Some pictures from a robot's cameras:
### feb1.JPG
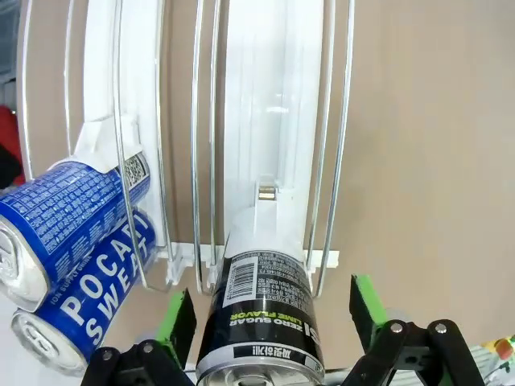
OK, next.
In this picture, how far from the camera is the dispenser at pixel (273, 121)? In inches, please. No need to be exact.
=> ~8 inches
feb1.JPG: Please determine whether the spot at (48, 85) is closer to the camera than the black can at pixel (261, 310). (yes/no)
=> no
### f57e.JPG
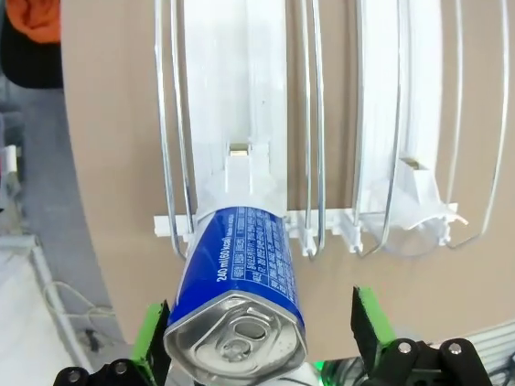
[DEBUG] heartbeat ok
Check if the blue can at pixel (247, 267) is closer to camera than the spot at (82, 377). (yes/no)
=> no
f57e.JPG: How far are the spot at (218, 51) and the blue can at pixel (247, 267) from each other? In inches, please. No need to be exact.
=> ~6 inches
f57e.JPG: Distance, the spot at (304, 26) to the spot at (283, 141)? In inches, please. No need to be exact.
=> ~3 inches
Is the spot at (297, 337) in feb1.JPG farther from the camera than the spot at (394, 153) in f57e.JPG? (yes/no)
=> no
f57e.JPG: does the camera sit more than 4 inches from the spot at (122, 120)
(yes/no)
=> yes
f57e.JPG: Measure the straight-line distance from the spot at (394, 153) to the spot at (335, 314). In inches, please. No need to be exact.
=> ~6 inches
